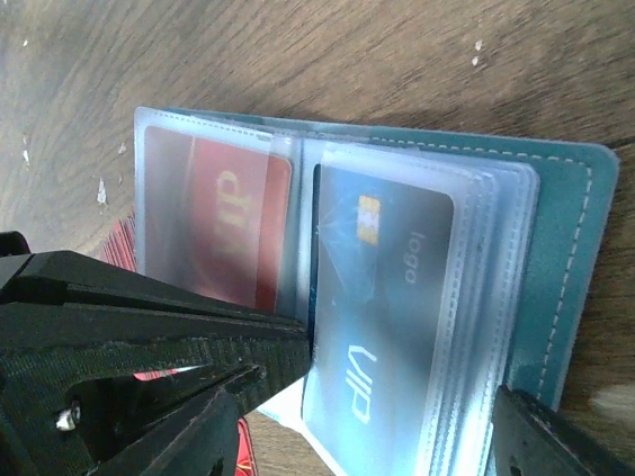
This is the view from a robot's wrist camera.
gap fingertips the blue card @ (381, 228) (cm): 4.2
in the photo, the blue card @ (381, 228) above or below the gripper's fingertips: above
